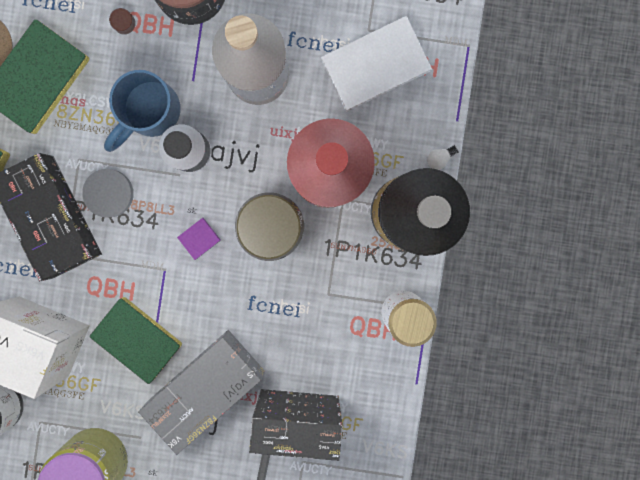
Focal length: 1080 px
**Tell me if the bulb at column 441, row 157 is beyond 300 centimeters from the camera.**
Nope.

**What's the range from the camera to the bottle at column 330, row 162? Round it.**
It's 100 centimeters away.

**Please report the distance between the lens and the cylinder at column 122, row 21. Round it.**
128 centimeters or so.

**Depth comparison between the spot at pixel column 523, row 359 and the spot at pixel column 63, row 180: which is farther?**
The spot at pixel column 523, row 359 is the more distant one.

